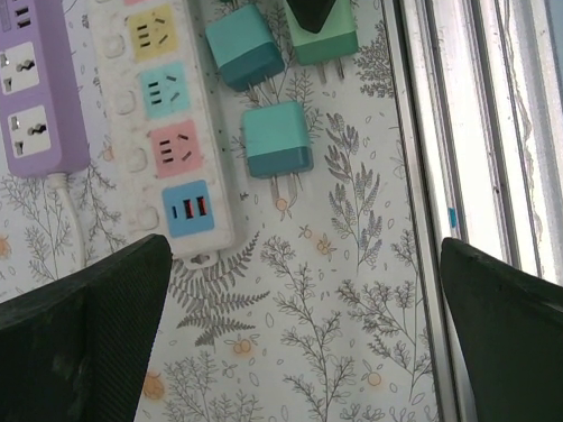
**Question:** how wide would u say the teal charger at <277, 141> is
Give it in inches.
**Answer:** 1.6 in

